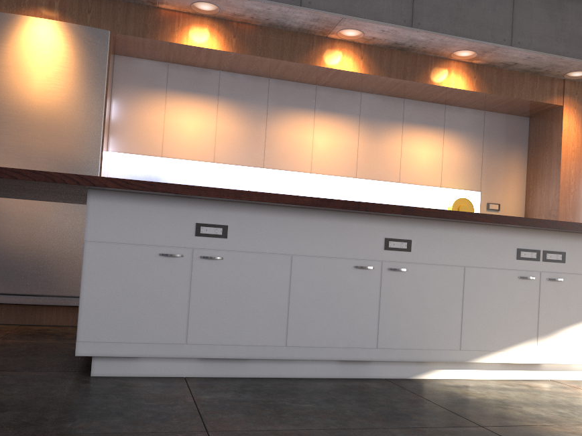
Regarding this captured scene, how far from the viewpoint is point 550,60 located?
18.6 ft

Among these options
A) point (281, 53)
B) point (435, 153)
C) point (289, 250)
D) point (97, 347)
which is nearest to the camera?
point (97, 347)

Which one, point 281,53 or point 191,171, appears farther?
point 191,171

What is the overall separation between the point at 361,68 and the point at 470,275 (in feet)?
9.27

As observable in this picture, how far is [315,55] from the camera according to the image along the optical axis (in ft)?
18.0

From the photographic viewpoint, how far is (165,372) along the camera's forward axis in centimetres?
299

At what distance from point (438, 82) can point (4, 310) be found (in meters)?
4.36

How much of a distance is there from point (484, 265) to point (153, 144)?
3.39 m

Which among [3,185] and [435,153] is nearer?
[3,185]

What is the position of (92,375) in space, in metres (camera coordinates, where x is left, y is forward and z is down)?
(0.97, 2.90, 0.77)

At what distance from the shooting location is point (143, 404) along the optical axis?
2.40m

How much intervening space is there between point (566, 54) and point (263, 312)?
167 inches

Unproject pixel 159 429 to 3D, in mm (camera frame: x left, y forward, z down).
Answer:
(460, 2055, 740)

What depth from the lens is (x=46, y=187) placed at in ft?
9.79

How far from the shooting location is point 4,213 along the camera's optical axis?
4.69m

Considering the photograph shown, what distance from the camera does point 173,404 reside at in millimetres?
2420

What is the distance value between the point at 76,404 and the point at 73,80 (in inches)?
128

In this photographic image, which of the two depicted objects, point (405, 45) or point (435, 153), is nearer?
point (405, 45)

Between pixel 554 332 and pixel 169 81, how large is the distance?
13.2ft

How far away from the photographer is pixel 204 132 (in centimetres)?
573

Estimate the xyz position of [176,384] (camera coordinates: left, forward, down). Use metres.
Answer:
(0.54, 2.81, 0.80)

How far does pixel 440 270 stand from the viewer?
335 cm

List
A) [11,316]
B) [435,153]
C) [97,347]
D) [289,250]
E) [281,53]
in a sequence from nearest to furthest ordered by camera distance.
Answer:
[97,347] → [289,250] → [11,316] → [281,53] → [435,153]
